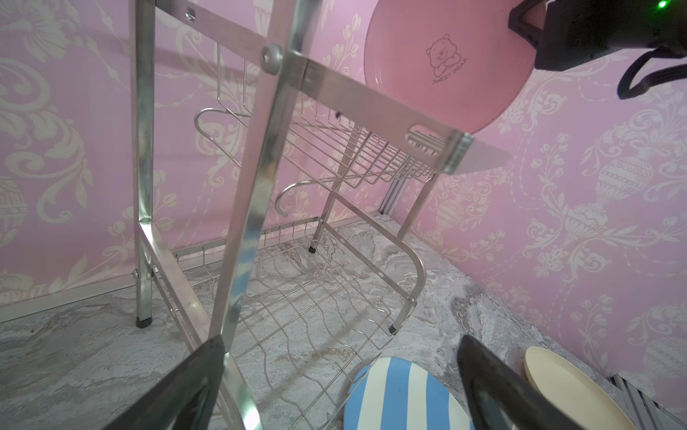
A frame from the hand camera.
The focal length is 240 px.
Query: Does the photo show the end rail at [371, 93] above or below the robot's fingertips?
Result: The end rail at [371, 93] appears above the robot's fingertips in the photo.
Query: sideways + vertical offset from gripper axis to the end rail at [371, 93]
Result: Go 0.4 inches right and 3.3 inches up.
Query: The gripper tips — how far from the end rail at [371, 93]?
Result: Looks like 3.5 inches.
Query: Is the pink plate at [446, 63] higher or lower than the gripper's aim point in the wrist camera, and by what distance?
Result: Approximately 4.2 inches up.
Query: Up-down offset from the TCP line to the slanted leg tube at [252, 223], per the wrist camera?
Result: Jog 1.3 inches up.
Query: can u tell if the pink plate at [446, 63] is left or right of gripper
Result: My answer: right.
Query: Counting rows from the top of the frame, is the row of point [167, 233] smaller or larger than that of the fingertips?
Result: The row number is smaller for point [167, 233].
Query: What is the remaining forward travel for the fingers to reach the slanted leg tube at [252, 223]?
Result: It's 1.4 inches.
